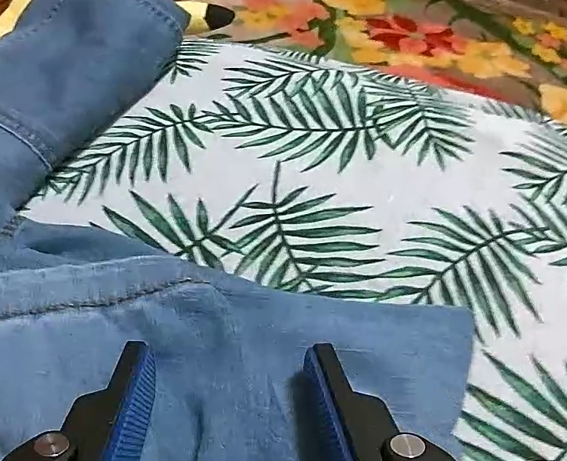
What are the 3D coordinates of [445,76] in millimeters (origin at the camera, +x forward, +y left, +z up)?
(879, -324, 300)

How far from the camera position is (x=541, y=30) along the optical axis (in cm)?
107.0

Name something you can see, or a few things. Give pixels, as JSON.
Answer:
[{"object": "palm-leaf bedspread", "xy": [500, 206]}, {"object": "pants", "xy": [50, 358]}]

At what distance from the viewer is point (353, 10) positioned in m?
1.050

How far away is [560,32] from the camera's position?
3.549 feet

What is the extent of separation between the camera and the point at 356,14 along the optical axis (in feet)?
3.407

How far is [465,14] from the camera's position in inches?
42.77

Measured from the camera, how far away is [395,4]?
1088 mm

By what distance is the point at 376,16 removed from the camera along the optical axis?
103.8 cm

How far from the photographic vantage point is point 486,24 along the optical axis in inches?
41.54
